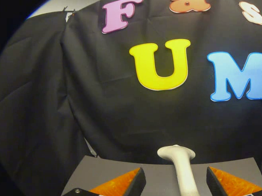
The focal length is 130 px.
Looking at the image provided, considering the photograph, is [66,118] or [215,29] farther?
[66,118]

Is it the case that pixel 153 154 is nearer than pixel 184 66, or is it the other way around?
pixel 184 66

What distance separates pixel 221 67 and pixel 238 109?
11.68 inches

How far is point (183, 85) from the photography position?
27.10 inches

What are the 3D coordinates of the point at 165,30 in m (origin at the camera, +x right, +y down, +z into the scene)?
(0.157, -0.461, 0.656)

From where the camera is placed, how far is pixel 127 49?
2.417ft

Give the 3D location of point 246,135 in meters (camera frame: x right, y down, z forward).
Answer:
(0.693, 0.251, 0.529)

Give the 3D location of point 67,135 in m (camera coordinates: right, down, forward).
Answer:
(-0.437, 0.249, 0.762)

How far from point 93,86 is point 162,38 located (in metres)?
0.515

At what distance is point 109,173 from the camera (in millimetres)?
299

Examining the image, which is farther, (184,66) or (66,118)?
(66,118)

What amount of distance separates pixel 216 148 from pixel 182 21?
0.952 metres

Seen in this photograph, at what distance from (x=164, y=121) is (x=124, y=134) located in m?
0.288

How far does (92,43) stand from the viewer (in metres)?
0.752

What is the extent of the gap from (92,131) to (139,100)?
16.09 inches

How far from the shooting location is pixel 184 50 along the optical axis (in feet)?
2.112

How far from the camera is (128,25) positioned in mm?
696

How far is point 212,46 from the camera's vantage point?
0.560 m

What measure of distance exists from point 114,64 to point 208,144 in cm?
82.5

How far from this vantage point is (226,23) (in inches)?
18.87

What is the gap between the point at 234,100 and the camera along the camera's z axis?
54.4 cm
